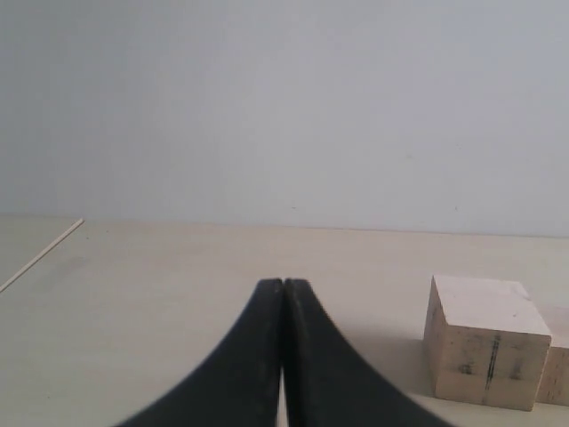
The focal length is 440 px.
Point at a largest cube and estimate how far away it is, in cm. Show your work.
Location: (483, 351)
Endpoints: (478, 403), (496, 280)
Span in the image = √((496 - 478)² + (403 - 280)²) = 124 px
True span ≈ 10.9 cm
Depth = focal length × true span / span in the image = 440 × 10.9 / 124 = 38.7 cm
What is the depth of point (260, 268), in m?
0.586
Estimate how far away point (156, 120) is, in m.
0.662
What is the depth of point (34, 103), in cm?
66.5
